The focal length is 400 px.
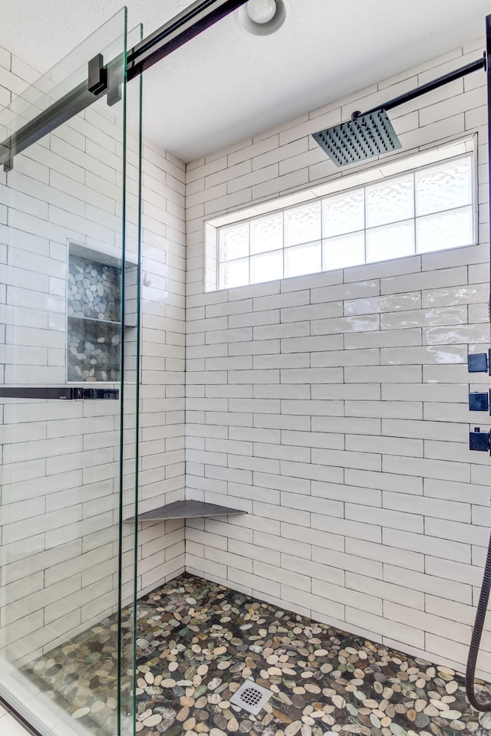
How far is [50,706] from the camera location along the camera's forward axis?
124cm

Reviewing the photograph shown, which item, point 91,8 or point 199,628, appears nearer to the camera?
point 91,8

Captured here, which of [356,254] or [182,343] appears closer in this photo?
[356,254]

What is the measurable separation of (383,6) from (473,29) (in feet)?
1.32

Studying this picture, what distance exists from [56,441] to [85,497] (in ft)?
0.87

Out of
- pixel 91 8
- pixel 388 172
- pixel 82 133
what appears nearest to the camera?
pixel 82 133

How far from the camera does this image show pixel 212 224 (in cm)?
255

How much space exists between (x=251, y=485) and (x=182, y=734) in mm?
1103

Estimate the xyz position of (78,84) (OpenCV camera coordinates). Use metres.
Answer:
(-0.52, -0.88, 1.24)

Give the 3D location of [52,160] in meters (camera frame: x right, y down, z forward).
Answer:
(-0.68, -0.73, 1.41)

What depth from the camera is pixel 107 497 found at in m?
1.05

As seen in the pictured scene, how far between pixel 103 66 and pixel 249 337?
4.63 feet

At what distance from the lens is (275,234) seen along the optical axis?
2.35m

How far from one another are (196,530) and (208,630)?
629 mm

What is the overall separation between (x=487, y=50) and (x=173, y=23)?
86 cm

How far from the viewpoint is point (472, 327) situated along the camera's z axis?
165cm

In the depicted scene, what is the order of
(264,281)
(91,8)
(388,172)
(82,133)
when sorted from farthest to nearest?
(264,281), (388,172), (91,8), (82,133)

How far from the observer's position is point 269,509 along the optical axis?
2.18m

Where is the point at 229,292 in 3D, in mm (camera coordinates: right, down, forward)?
(-99, -452, 2389)

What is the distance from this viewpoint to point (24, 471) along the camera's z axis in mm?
1479

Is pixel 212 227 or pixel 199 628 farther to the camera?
pixel 212 227

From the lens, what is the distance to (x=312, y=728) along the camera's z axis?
1376mm

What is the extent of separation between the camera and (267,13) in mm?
1486
